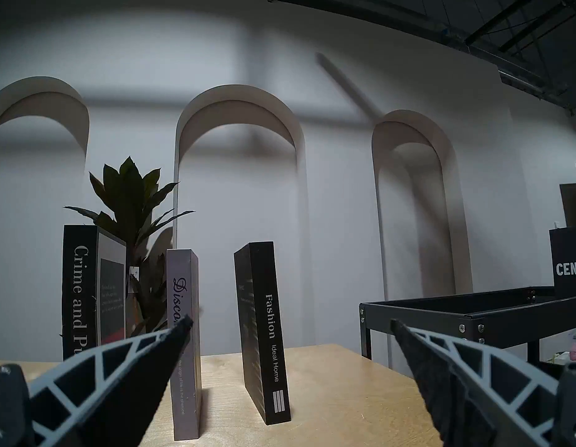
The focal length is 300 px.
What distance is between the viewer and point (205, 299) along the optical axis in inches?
70.73

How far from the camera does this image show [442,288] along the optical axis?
225.6 cm

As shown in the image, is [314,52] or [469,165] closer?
[314,52]

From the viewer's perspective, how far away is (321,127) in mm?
2025

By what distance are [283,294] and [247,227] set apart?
0.492 metres

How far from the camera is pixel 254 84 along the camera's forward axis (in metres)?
1.960

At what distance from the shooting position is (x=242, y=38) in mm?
2012

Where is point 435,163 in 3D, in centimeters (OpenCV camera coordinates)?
(124.0, -52.2, 248.2)

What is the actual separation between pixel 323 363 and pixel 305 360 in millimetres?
54

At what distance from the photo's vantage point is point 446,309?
2.625 ft

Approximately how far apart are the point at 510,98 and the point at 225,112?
10.266ft

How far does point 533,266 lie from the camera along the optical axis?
231.6cm

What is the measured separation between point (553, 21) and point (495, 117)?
3408mm

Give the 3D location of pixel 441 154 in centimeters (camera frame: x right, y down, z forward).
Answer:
(127.8, -59.3, 245.0)

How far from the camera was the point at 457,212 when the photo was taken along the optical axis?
2281 millimetres

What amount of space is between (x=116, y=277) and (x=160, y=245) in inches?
49.04

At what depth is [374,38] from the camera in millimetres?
2334

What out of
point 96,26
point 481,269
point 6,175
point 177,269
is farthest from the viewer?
point 481,269

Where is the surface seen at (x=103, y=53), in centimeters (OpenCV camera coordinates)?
(-114.4, -106.0, 173.3)

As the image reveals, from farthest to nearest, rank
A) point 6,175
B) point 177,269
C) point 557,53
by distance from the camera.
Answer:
point 557,53
point 6,175
point 177,269

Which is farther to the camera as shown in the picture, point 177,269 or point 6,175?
point 6,175

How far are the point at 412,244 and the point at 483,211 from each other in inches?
25.59

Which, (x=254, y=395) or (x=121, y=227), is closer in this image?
(x=254, y=395)
